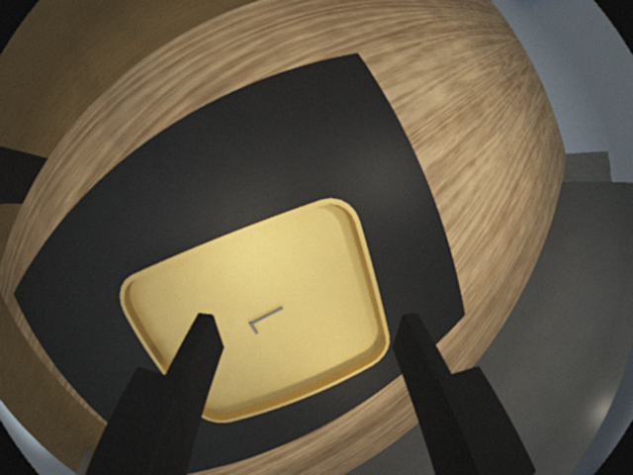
**Question:** Need depth of pixel (528,275) from the camera. Measure in metres.
**Answer:** 0.366

**Question:** Need depth of the hex key at (262,318) from the camera. Measure in metres.
**Answer:** 0.193

**Question:** Need depth of pixel (182,256) from the camera. Measure in metres.
**Answer:** 0.160

**Question:** Need depth of the tray at (257,283) from the camera. Measure in metres.
**Answer:** 0.192

**Question:** Need depth of pixel (560,174) from the camera. Measure in metres.
**Answer:** 0.431

**Question:** Need depth of pixel (311,92) from the camera. Measure in metres.
**Answer:** 0.188

**Question:** Guess how far pixel (211,220) is from the lens. Measure in metres.
**Answer:** 0.178

**Question:** how far is pixel (528,275) from pixel (428,67) in real life
Measure in metres.
**Answer:** 0.496

